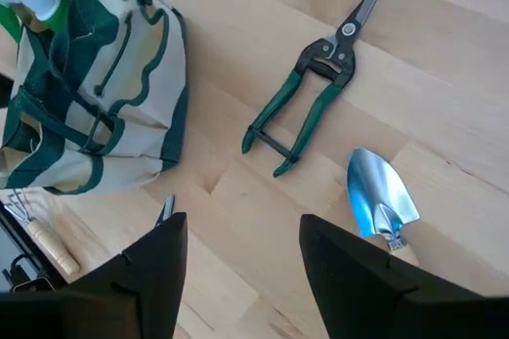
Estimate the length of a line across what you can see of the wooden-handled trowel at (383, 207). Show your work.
Physical size ≈ 4.4 cm
Edges: (354, 217), (411, 199)
Size in pixels = √((411 − 354)² + (217 − 199)²) = 60 px
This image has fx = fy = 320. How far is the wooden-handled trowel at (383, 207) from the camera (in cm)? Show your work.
Distance from the camera = focal length × physical size ÷ size in pixels = 320 × 4.4 ÷ 60 = 23.5 cm
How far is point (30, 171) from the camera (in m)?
0.229
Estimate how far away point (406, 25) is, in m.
0.240
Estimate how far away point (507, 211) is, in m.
0.216
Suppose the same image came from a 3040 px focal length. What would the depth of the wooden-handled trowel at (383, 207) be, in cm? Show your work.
Distance from the camera = focal length × physical size ÷ size in pixels = 3040 × 4.4 ÷ 60 = 222.9 cm
